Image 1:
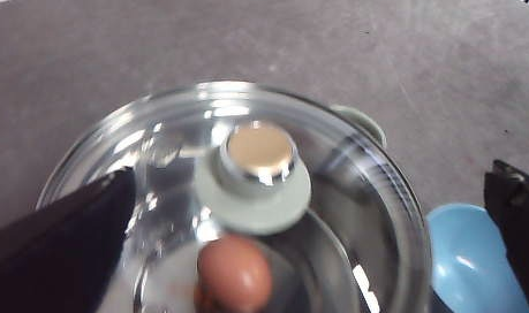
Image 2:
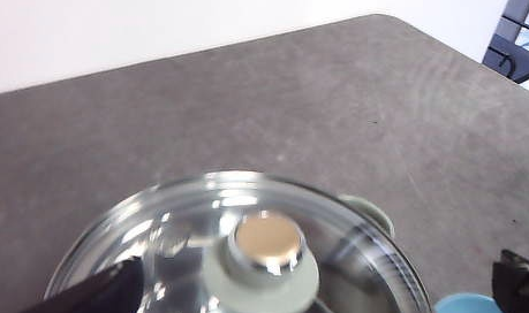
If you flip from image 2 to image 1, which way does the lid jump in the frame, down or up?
up

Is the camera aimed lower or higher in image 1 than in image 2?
lower

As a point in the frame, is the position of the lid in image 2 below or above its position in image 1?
below

